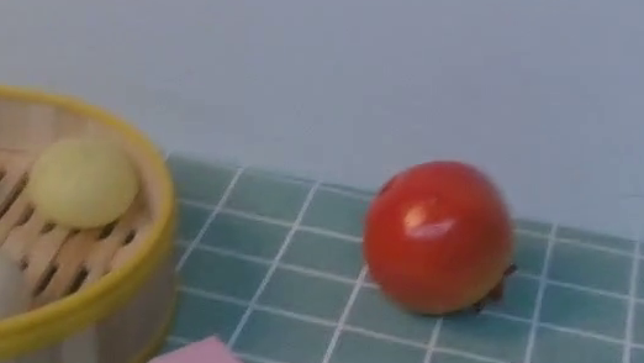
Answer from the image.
**Please compare the surface at <128, 85> and the surface at <138, 300> and say which is nearer to the camera.**
surface at <138, 300>

**farther from camera: the surface at <253, 185> than the surface at <371, 225>? (yes/no)**
Yes

**depth from camera for the surface at <106, 16>
Answer in cm. Leave out the unit.**
65.6

**Can you tell how far the surface at <220, 51> is from the camera, in cm? Leave out the unit.**
65.1

**Compute the depth of the surface at <548, 311> in camera coordinates. Answer in cm. Leave out the unit.**
58.8

